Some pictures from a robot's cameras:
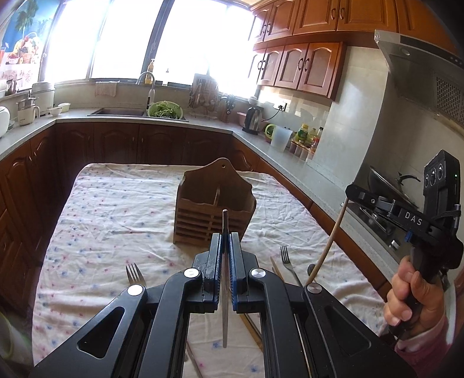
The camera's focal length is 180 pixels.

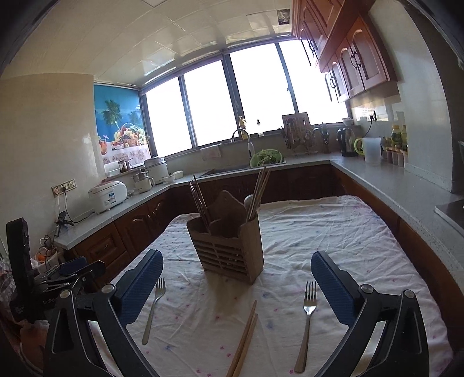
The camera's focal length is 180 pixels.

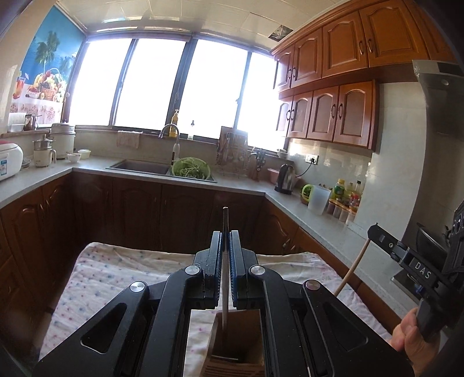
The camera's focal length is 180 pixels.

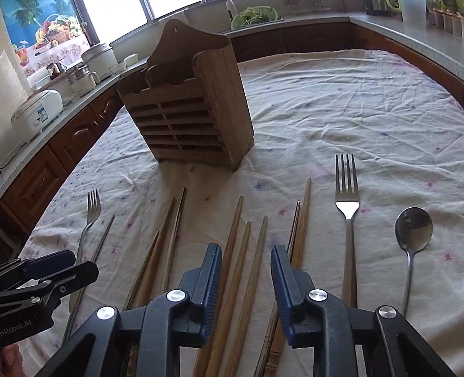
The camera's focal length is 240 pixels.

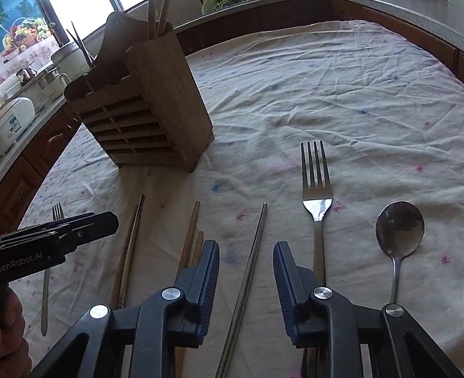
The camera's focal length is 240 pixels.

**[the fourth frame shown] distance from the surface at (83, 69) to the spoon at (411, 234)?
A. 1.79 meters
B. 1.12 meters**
A. 1.79 meters

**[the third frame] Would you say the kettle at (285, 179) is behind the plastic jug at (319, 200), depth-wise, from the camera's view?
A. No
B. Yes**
B. Yes

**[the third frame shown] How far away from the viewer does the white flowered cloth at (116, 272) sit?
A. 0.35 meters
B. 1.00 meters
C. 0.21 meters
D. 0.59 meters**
A. 0.35 meters

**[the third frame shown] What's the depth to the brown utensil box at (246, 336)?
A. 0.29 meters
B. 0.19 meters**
B. 0.19 meters

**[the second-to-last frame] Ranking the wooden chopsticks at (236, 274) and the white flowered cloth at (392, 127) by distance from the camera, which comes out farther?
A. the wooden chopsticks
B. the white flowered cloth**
B. the white flowered cloth

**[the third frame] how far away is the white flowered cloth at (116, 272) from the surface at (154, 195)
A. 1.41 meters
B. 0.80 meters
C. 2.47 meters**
B. 0.80 meters

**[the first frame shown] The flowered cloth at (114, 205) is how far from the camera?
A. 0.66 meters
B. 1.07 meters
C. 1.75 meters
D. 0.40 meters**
D. 0.40 meters

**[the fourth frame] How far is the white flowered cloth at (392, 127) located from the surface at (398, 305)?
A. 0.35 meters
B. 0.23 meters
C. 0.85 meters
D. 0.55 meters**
B. 0.23 meters

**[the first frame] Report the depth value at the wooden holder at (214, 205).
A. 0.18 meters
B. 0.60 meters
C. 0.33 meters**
C. 0.33 meters

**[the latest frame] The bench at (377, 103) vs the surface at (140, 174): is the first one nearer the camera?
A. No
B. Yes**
B. Yes

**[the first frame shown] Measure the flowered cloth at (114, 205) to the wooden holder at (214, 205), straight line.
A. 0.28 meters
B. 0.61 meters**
A. 0.28 meters

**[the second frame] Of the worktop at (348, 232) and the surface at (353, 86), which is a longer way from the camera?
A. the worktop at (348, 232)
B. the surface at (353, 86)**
B. the surface at (353, 86)

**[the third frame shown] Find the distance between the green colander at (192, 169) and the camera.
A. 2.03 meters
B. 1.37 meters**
B. 1.37 meters

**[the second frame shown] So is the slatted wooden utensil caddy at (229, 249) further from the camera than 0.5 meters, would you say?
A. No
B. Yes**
A. No

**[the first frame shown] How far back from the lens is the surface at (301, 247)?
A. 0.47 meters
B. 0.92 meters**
A. 0.47 meters

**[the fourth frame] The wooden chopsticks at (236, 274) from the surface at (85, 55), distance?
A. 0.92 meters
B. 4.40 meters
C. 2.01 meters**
C. 2.01 meters

